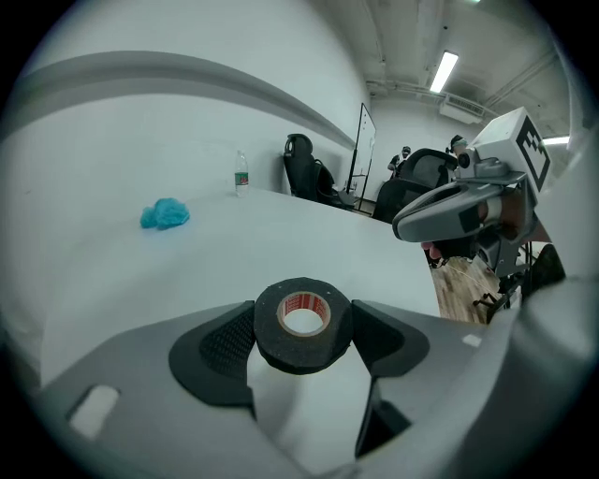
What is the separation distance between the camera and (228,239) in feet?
1.086

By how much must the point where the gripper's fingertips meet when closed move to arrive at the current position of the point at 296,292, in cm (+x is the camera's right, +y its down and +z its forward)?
(-1.3, -1.1, -0.5)

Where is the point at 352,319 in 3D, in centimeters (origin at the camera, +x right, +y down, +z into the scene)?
(3.6, 6.0, 9.1)

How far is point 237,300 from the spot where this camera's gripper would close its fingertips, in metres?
0.142

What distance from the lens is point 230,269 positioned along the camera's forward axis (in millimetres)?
245

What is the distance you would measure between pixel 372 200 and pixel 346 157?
59.86 inches

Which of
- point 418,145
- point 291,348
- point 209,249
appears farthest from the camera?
point 418,145

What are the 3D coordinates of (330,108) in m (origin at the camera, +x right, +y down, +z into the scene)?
(0.332, -1.530, 1.294)

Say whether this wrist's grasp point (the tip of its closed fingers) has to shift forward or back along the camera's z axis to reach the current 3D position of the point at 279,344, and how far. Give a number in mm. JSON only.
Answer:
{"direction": "back", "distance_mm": 36}

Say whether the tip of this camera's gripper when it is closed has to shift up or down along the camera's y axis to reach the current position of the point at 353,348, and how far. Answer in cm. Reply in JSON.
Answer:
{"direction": "down", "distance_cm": 9.1}

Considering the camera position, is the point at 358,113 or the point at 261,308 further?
the point at 358,113

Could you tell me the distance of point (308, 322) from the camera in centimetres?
17.8

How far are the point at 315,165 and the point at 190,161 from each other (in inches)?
34.51

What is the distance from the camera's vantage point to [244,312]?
0.079m

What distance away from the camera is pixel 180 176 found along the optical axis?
1.874ft

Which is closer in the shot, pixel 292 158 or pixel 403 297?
pixel 403 297

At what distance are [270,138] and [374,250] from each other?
115.0 centimetres

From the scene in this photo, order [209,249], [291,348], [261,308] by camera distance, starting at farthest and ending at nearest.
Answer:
[209,249]
[261,308]
[291,348]

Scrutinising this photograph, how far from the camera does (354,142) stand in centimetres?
233.6

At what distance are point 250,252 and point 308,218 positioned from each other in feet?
0.838

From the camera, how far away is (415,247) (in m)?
0.385

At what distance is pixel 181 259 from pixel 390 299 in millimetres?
421

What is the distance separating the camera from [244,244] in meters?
0.318

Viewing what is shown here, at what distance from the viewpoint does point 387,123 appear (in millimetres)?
2588

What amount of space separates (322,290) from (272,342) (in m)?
0.054

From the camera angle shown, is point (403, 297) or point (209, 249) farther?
point (209, 249)

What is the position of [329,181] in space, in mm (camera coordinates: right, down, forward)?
(232, -483, 1140)
